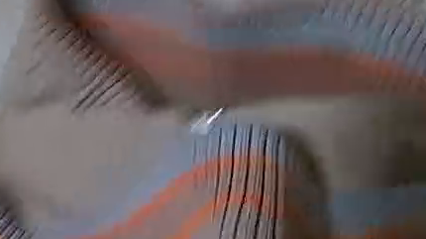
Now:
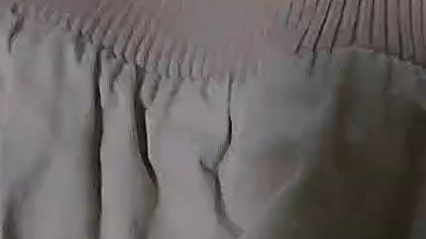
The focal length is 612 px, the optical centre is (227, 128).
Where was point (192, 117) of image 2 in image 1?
out of view
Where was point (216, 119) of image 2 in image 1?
out of view
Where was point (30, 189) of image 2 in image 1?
out of view
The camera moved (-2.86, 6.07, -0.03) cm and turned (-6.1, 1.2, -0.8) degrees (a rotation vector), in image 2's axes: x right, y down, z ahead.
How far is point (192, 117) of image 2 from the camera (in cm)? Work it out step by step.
In image 1: out of view, so can't triangulate
Estimated depth ≈ 12.4 cm
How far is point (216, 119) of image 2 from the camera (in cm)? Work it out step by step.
In image 1: out of view, so can't triangulate
Estimated depth ≈ 12.2 cm
